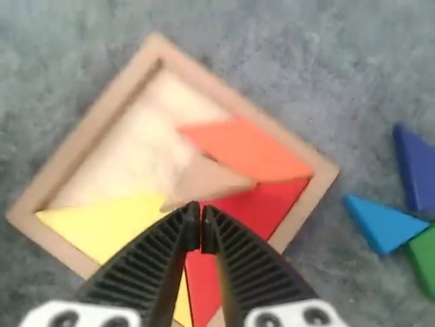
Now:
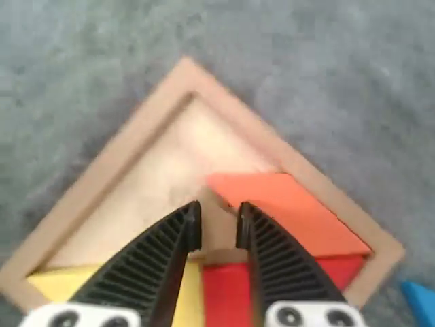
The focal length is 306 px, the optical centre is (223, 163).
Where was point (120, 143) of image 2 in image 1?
[105, 102]
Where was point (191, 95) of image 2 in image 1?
[161, 62]
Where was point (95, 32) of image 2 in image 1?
[81, 22]
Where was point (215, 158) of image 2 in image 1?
[181, 111]
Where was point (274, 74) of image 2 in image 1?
[224, 43]
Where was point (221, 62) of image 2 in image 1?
[181, 37]
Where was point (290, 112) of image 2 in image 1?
[239, 71]
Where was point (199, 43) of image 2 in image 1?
[163, 24]
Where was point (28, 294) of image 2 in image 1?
[37, 228]
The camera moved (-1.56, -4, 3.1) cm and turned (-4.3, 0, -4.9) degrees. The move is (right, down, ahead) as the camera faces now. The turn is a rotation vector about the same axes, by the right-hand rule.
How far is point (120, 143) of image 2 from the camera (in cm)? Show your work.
Same point in image 1: (105, 102)
Lens distortion: small
Without the rotation = (105, 102) rotated by (4.3, 0, 4.9) degrees = (109, 68)
Disparity in y = 68 − 143 = -75 px
Pixels from centre = 68 − 163 = -95 px
Depth = (focal length × move down − pixels from centre × move ahead) ÷ disparity = (306 × (-4) − (-95) × 3.1) ÷ (-75) = (-1224 − (-294.5)) ÷ (-75) = -929.5 ÷ (-75) = 12.4 cm
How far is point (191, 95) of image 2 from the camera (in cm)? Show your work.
Same point in image 1: (161, 62)
Lens distortion: small
Without the rotation = (161, 62) rotated by (4.3, 0, 4.9) degrees = (169, 31)
Disparity in y = 31 − 95 = -64 px
Pixels from centre = 31 − 163 = -132 px
Depth = (focal length × move down − pixels from centre × move ahead) ÷ disparity = (306 × (-4) − (-132) × 3.1) ÷ (-64) = (-1224 − (-409.2)) ÷ (-64) = -814.8 ÷ (-64) = 12.7 cm
